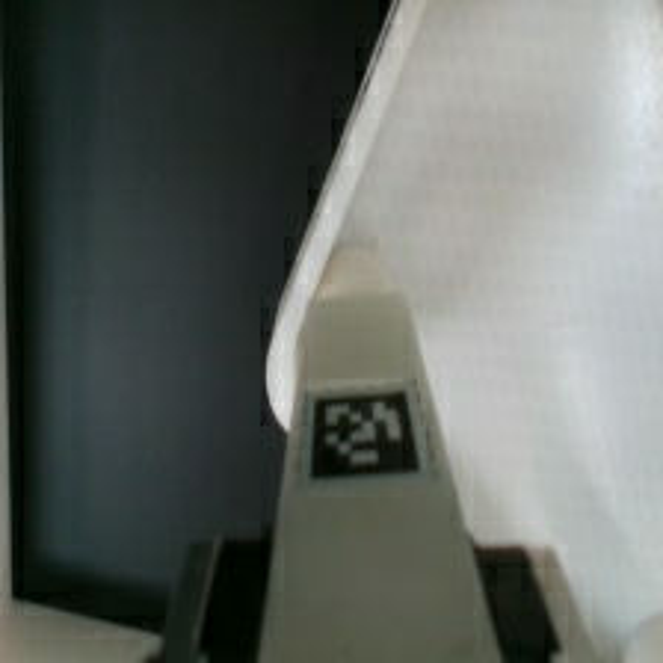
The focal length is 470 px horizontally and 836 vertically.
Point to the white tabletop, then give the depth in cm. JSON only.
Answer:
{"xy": [534, 267], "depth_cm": 17.7}

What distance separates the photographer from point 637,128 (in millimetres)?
169

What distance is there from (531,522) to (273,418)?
11.0 centimetres

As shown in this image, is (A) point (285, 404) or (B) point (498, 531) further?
(B) point (498, 531)

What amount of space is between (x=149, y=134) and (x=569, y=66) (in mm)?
150

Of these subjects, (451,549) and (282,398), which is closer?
(451,549)

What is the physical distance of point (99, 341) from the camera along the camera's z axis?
0.599 feet

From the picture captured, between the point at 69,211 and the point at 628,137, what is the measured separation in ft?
0.673

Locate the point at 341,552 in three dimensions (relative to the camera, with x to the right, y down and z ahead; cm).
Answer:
(0.1, 1.8, 6.8)

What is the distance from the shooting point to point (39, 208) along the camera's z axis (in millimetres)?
174

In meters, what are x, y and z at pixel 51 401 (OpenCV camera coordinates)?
(-0.113, 0.017, 0.187)

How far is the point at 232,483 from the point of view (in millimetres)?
193

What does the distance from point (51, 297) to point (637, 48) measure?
221 mm

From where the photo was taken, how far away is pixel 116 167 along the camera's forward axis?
0.171 metres

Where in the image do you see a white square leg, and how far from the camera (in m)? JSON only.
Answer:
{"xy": [498, 270], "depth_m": 0.177}

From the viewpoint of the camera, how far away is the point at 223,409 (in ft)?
0.616

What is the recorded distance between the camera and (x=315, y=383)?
3.82 inches

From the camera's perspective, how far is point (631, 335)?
0.182 m
